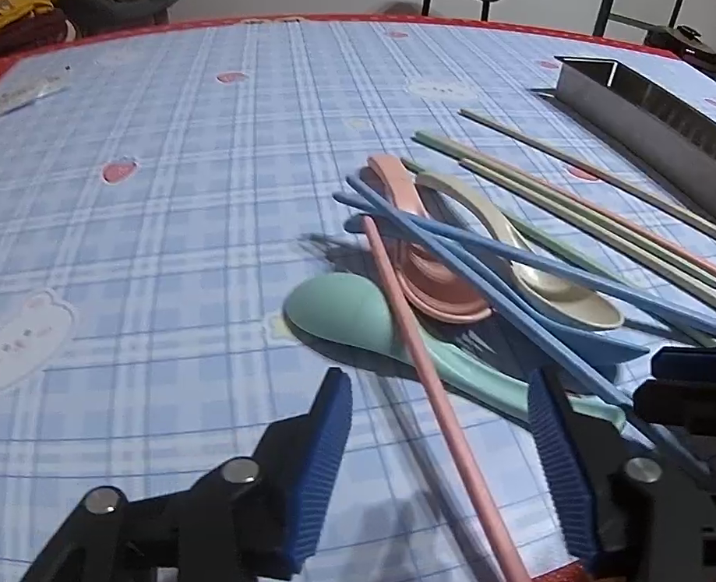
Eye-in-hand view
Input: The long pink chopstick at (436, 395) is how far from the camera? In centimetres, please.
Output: About 16.0 centimetres.
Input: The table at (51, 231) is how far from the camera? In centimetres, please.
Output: About 23.9 centimetres.
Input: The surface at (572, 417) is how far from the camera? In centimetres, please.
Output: About 9.1 centimetres.
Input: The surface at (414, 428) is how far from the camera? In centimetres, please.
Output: About 17.2 centimetres.
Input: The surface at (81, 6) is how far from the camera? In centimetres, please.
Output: About 74.0 centimetres.
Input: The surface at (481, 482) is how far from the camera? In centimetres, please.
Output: About 14.1 centimetres.
